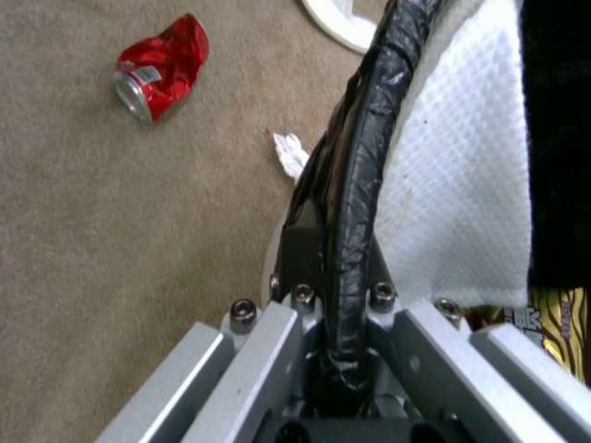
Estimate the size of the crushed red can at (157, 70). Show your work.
Physical size ~ 12.9 cm
Edge pixels: (121, 100), (205, 32)
Size in pixels = sqrt((205 - 121)**2 + (100 - 32)**2) = 108 px
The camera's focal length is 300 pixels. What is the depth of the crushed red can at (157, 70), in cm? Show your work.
Depth = focal length * physical size / size in pixels = 300 * 12.9 / 108 = 35.8 cm
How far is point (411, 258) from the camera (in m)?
0.141
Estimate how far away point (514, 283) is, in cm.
14.0
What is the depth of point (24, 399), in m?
0.261
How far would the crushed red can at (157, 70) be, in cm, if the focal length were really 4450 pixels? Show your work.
Depth = focal length * physical size / size in pixels = 4450 * 12.9 / 108 = 531.5 cm
